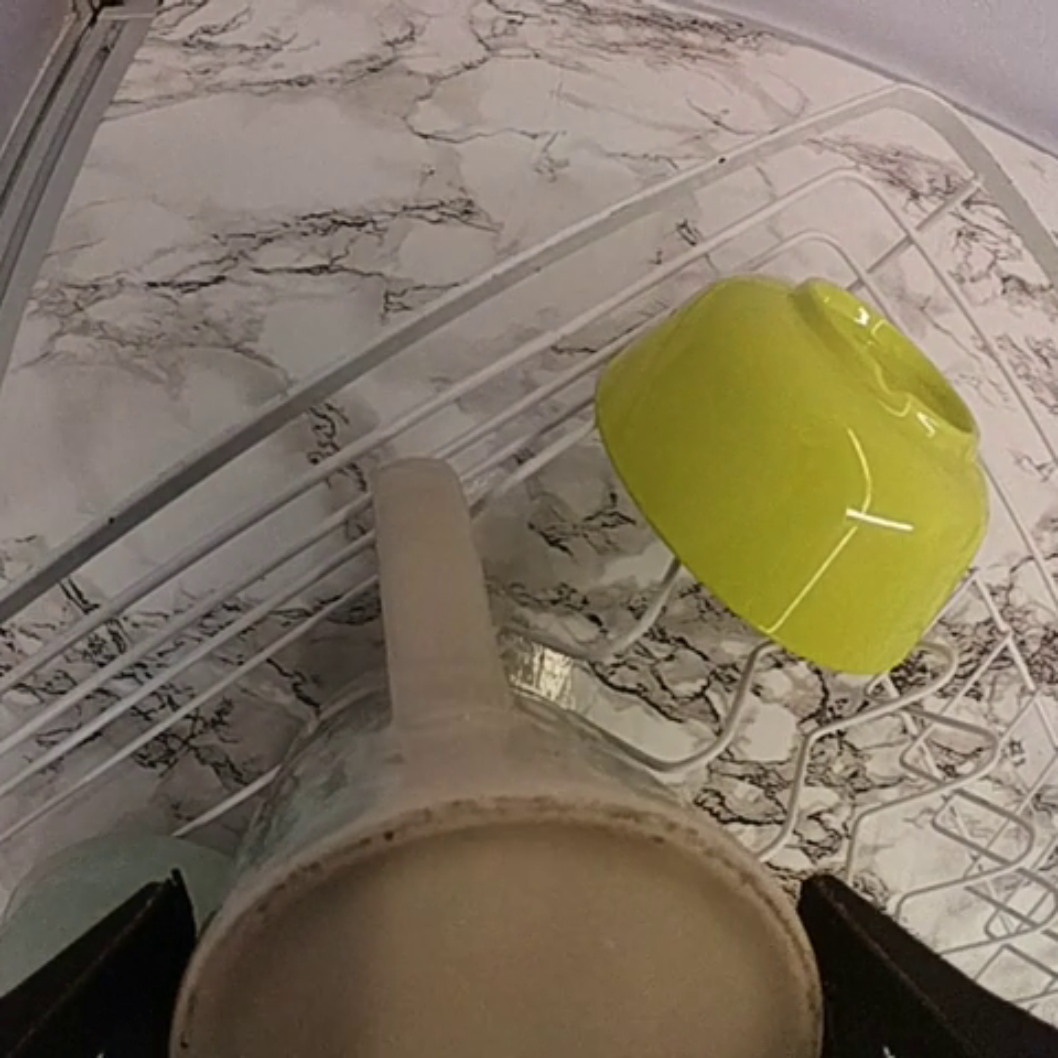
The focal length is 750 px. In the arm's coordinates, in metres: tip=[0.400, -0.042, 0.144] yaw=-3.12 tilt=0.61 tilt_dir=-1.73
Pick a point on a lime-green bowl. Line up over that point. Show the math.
Lime-green bowl: pixel (794, 450)
Spot straight below the gripper: (491, 930)
Gap right in the image ≈ 0.066 m
Gap up in the image ≈ 0.079 m
Image right, in the arm's axes = (cos(yaw), sin(yaw)) = (cos(-3.12), sin(-3.12)) = (-1.000, -0.022)
Image up, in the arm's axes = (-sin(yaw), cos(yaw)) = (0.022, -1.000)
Move = gap right × image right + gap up × image up = 0.066 × (-1.000, -0.022) + 0.079 × (0.022, -1.000) = (-0.064, -0.080) m
Target = tip + move = (0.400, -0.042) + (-0.064, -0.080) = (0.336, -0.122) m
Length of the move = √((-0.064)² + (-0.080)²) = 0.102 m
Lined up to begin with (within 0.02 m)? 0.102 ≥ 0.02, so no
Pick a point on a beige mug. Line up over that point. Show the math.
Beige mug: pixel (466, 882)
Spot straight below the gripper: (491, 930)
Gap right in the image ≈ -0.005 m
Gap up in the image ≈ 0.015 m
Image right, in the arm's axes = (cos(yaw), sin(yaw)) = (cos(-3.12), sin(-3.12)) = (-1.000, -0.022)
Image up, in the arm's axes = (-sin(yaw), cos(yaw)) = (0.022, -1.000)
Move = gap right × image right + gap up × image up = -0.005 × (-1.000, -0.022) + 0.015 × (0.022, -1.000) = (0.005, -0.015) m
Target = tip + move = (0.400, -0.042) + (0.005, -0.015) = (0.405, -0.057) m
Length of the move = √(0.005² + (-0.015)²) = 0.016 m
Lined up to begin with (within 0.02 m)? 0.016 < 0.02, so yes
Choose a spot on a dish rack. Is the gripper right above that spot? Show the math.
Dish rack: pixel (1039, 847)
Spot straight below the gripper: (491, 930)
Gap right in the image ≈ 0.264 m
Gap up in the image ≈ -0.058 m (as if seen from straight overhead; perspective puts the point's pixel above the landing spot)
Image right, in the arm's axes = (cos(yaw), sin(yaw)) = (cos(-3.12), sin(-3.12)) = (-1.000, -0.022)
Image up, in the arm's axes = (-sin(yaw), cos(yaw)) = (0.022, -1.000)
Move = gap right × image right + gap up × image up = 0.264 × (-1.000, -0.022) + (-0.058) × (0.022, -1.000) = (-0.265, 0.052) m
Target = tip + move = (0.400, -0.042) + (-0.265, 0.052) = (0.135, 0.010) m
Length of the move = √((-0.265)² + 0.052²) = 0.270 m
Lined up (within 0.02 m)? 0.270 ≥ 0.02, so no
